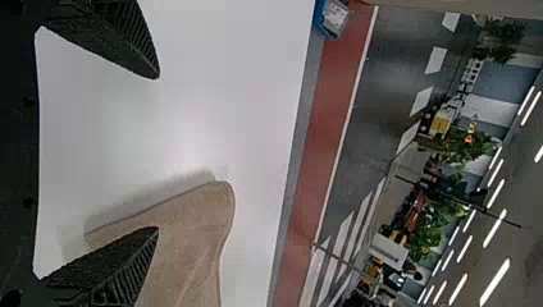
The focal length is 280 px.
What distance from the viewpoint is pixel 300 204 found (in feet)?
9.22

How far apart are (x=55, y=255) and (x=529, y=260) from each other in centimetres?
619.1

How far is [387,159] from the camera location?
5479mm

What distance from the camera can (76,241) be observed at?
10.06 inches

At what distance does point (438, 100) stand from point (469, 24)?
2161 millimetres

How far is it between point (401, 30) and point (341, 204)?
2417 millimetres

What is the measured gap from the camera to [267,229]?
0.57 metres

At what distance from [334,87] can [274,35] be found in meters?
2.21

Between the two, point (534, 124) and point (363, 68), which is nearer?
point (363, 68)

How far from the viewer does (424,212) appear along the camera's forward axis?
941.0 cm

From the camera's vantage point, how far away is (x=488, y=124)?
30.616 feet

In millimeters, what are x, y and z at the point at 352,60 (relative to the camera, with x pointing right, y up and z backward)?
(755, 854, -2574)

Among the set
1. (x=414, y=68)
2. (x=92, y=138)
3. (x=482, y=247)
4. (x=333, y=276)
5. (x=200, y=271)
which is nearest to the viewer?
(x=92, y=138)

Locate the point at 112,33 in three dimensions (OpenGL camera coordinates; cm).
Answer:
(-7.5, 5.5, -12.8)

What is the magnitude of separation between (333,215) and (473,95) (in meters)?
8.95

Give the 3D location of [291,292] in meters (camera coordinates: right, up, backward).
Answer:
(0.263, -1.872, -3.687)

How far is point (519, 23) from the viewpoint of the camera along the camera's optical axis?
30.554 feet

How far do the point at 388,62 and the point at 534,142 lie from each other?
6.44 meters

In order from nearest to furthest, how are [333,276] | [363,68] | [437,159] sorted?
[363,68], [333,276], [437,159]

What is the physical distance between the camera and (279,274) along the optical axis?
3.09 metres

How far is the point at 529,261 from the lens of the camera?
4.37 metres

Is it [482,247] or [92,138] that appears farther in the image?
[482,247]

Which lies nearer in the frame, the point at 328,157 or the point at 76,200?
the point at 76,200
